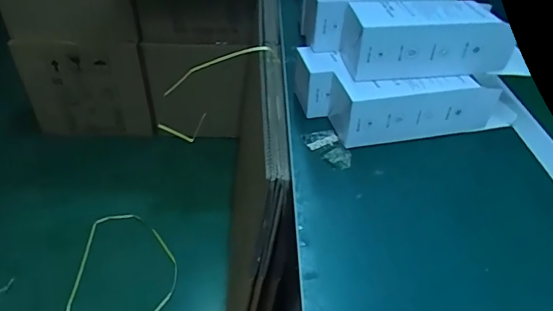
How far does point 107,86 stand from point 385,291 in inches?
58.36

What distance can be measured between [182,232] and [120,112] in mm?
605

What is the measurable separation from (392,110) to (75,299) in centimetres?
104.8

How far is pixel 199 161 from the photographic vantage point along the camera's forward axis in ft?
5.420

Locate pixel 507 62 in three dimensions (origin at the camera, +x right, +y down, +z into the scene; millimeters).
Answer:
(280, -113, 523)

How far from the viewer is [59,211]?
149.8 centimetres

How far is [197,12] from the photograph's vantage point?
1.355 meters

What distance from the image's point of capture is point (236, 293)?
120.1cm

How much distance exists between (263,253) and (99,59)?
3.874 ft

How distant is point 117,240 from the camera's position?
1304 mm

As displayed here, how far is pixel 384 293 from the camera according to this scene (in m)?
0.379

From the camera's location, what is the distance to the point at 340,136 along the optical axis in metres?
0.549

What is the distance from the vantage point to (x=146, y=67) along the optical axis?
1560mm

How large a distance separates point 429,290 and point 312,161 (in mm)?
203

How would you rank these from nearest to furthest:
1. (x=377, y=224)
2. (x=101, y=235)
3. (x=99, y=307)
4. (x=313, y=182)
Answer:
(x=377, y=224), (x=313, y=182), (x=99, y=307), (x=101, y=235)

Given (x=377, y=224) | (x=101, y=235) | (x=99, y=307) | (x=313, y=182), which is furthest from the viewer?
(x=101, y=235)

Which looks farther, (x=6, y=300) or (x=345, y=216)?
(x=6, y=300)

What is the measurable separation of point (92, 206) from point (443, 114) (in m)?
1.293

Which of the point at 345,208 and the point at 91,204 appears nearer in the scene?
the point at 345,208

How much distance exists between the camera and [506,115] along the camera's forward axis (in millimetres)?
554

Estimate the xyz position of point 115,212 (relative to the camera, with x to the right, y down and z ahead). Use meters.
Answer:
(-0.543, 0.192, 1.460)

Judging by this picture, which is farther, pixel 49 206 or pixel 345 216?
pixel 49 206

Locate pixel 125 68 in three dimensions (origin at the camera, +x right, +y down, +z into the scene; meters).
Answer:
(-0.545, -0.313, 1.559)
